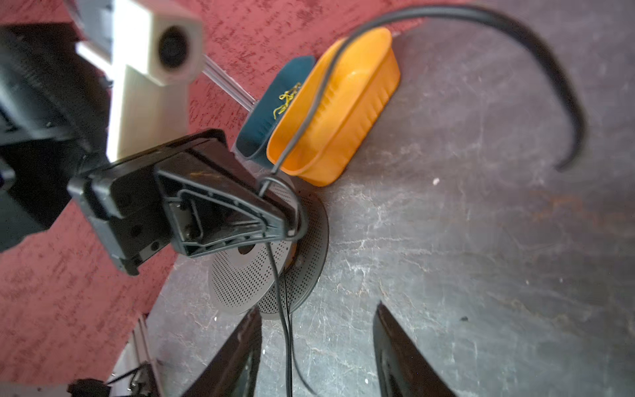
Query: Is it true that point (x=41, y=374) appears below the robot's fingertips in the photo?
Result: Yes
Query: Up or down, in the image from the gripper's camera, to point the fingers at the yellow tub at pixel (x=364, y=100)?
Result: Up
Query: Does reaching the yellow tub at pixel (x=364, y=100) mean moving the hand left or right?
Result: Right
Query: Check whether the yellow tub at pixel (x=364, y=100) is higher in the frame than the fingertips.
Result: Yes
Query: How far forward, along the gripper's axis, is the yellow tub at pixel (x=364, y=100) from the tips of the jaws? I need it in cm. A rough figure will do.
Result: 27 cm
